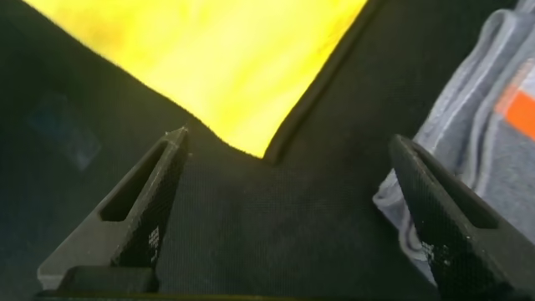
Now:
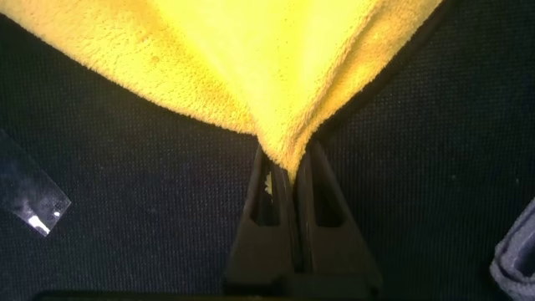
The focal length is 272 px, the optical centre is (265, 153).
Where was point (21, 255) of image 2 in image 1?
[67, 181]
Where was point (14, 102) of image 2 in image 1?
[78, 83]
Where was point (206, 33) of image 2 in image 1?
[195, 45]
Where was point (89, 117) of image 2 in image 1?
[121, 93]
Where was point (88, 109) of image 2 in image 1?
[121, 89]
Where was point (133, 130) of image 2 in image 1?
[147, 102]
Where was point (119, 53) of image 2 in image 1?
[143, 55]
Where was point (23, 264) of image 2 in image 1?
[68, 187]
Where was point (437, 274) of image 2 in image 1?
[339, 204]
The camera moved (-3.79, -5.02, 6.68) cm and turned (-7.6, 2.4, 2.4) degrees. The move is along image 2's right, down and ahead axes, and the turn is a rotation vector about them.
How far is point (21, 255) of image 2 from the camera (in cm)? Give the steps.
Match in image 1: (67, 181)
Lens distortion: small
Corrected for the turn = (67, 181) rotated by (7.6, -2.4, -2.4) degrees = (51, 154)
Parallax in y = 154 - 255 = -101 px
Pixels from centre = 154 - 153 = 1 px
Depth = (focal length · move down - pixels from centre · move ahead) / parallax = (272 · (-5.02) - 1 · 6.68) / (-101) = (-1365.44 - 6.68) / (-101) = -1372.12 / (-101) = 13.6 cm
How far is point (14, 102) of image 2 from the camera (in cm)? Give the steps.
Match in image 1: (78, 83)
Lens distortion: small
Corrected for the turn = (78, 83) rotated by (7.6, -2.4, -2.4) degrees = (48, 49)
Parallax in y = 49 - 102 = -53 px
Pixels from centre = 49 - 153 = -104 px
Depth = (focal length · move down - pixels from centre · move ahead) / parallax = (272 · (-5.02) - (-104) · 6.68) / (-53) = (-1365.44 - (-694.72)) / (-53) = -670.72 / (-53) = 12.7 cm
